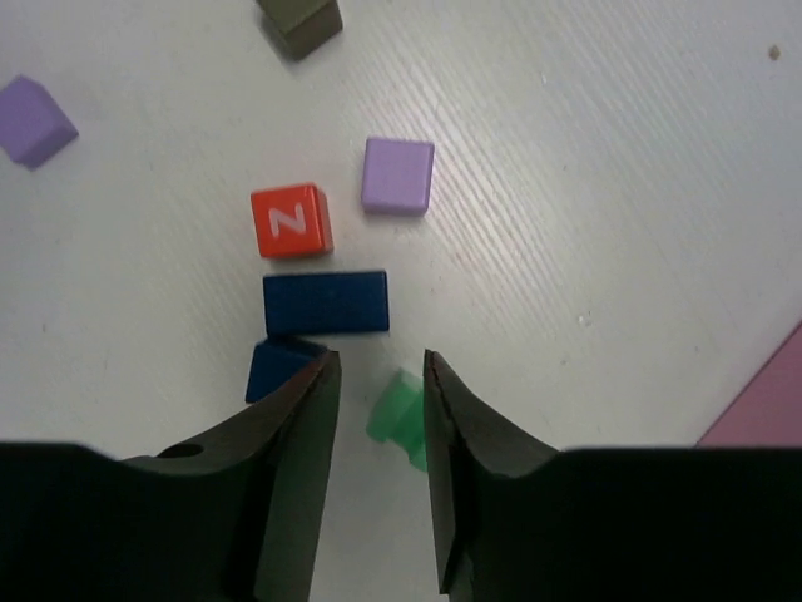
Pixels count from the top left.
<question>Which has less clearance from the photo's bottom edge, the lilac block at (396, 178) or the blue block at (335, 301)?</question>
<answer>the blue block</answer>
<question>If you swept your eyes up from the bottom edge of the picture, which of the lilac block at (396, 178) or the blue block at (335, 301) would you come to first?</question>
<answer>the blue block</answer>
